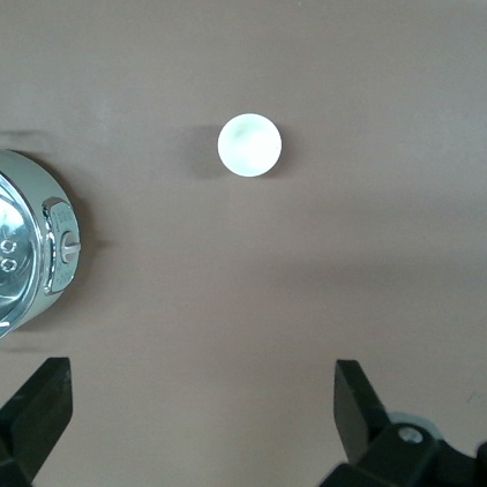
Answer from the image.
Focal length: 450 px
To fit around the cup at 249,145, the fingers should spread 8 cm.
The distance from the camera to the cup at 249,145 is 57 cm.
